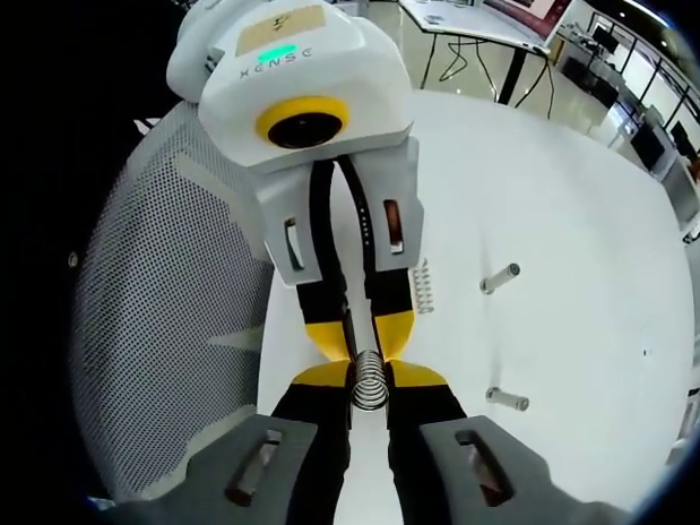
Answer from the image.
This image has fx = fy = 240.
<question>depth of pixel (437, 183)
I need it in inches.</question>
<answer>10 inches</answer>
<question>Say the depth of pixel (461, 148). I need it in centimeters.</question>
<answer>28 centimeters</answer>
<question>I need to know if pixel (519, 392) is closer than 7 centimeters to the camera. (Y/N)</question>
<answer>N</answer>
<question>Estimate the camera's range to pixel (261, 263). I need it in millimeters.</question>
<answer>262 millimeters</answer>
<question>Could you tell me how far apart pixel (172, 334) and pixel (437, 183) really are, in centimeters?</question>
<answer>32 centimeters</answer>
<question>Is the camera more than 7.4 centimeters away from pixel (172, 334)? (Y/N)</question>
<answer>Y</answer>
